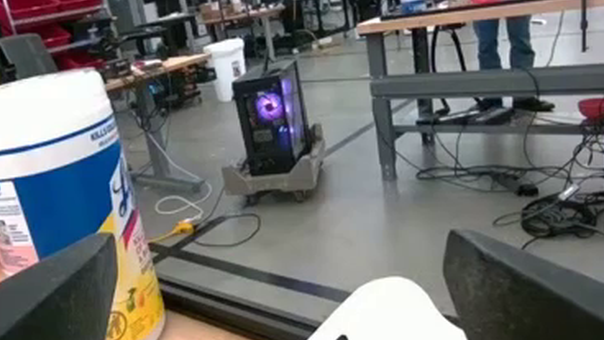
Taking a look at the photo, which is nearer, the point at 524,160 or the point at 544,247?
the point at 544,247

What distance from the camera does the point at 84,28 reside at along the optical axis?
122.91 inches

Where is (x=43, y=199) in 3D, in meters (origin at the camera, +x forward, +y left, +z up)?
(0.313, 0.161, -0.019)

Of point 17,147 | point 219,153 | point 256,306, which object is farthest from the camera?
point 219,153

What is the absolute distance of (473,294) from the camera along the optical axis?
101 millimetres

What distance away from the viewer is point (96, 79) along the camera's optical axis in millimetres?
341

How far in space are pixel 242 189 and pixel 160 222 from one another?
16.21 inches

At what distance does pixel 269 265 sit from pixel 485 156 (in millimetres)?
1292

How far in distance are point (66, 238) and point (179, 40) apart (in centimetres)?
334.1

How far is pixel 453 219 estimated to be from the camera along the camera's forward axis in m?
2.15

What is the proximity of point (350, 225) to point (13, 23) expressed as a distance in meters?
2.21

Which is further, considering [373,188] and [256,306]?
[373,188]

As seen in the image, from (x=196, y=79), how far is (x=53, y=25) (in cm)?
95.9

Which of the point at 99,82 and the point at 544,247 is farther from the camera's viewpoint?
the point at 544,247

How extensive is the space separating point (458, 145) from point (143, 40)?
1932 mm

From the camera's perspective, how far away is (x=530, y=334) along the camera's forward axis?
8.7 cm

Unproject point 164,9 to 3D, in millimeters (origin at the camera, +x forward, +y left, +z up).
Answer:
(3618, 965, 1132)

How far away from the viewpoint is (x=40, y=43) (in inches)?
100.86

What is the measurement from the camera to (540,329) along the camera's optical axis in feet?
0.28

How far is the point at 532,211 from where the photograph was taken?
223.7cm

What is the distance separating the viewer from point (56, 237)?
322mm

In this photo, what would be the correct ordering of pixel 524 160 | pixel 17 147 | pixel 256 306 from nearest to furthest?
pixel 17 147 → pixel 256 306 → pixel 524 160

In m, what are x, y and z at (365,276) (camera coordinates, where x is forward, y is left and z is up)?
(1.834, -0.204, -0.357)
